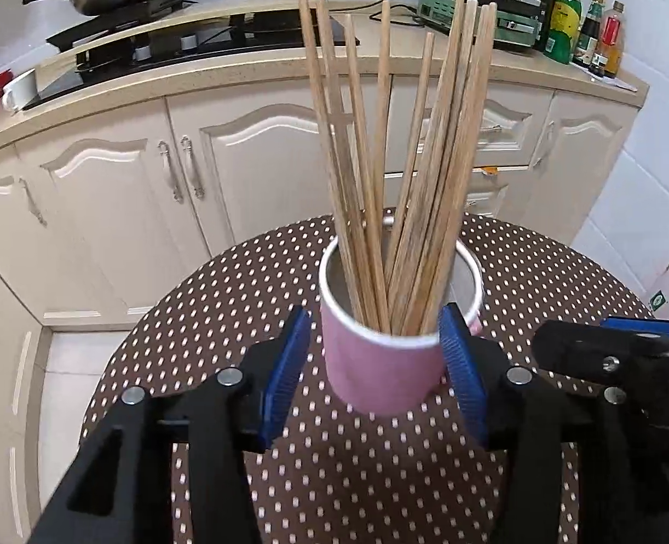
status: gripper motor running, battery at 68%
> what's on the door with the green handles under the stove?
The handles there are silvery, not green.
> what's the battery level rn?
68%
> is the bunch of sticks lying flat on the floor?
No, they're standing in a cup.
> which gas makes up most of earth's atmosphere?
Nitrogen
> From the camera's point of view, how much farther is the surface at (576, 248) than the table seen at (373, 492)? Answer in centimeters. Format: JSON
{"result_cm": 83.9}
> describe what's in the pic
A gripper with blue pads is positioned around a pink cup full of wooden sticks on a brown polka-dot table, with kitchen cabinets and a stove behind.
